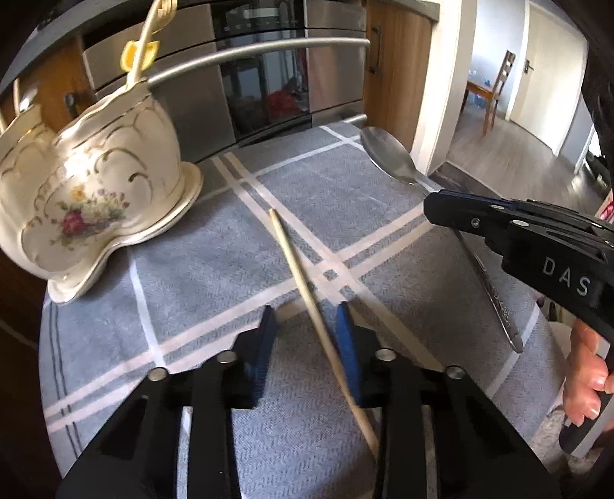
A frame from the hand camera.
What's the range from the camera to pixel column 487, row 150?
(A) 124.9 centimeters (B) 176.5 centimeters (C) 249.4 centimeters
(A) 124.9 centimeters
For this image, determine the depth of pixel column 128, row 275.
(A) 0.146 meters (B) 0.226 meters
(A) 0.146 meters
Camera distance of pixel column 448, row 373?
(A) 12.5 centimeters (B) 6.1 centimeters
(B) 6.1 centimeters
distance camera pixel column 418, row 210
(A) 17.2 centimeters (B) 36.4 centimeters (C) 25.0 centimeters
(A) 17.2 centimeters
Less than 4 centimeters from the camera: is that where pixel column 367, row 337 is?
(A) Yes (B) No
(B) No
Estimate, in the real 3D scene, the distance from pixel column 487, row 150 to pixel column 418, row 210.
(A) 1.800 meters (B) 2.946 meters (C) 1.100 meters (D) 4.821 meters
(A) 1.800 meters
